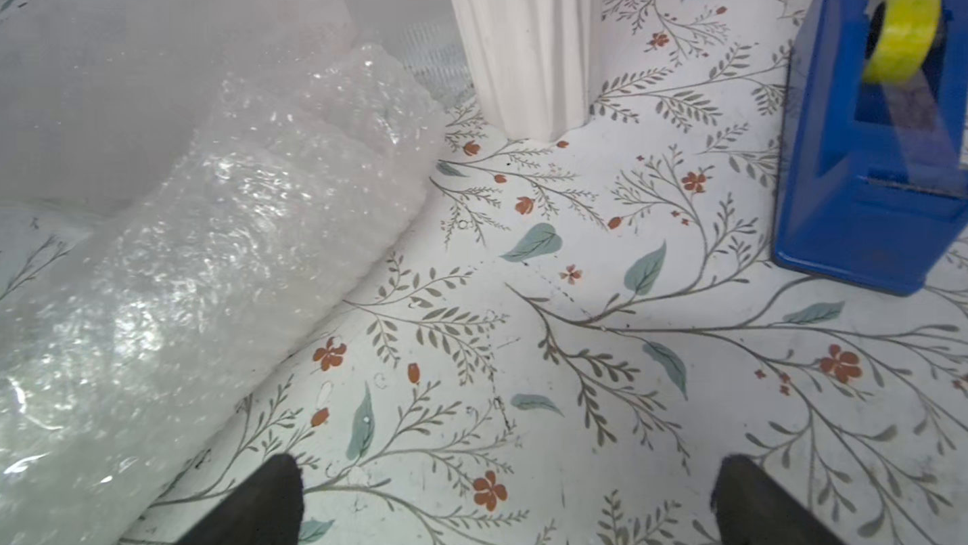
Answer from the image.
To push the bubble wrap located at (x=39, y=432) off the nearer of the photo's left and right edges, which side of it do I poke, right or left? -> Right
To push the blue tape dispenser located at (x=878, y=198) away from the gripper, which side of it should your hand go on, left or right, as seen from the camera? -> Left
Viewed in portrait after a clockwise quarter-turn, does the bubble wrap located at (x=39, y=432) lie toward the top or bottom? -> Top
Suppose the right side of the image were blacked out. Would the blue tape dispenser located at (x=878, y=198) be hidden? -> Yes
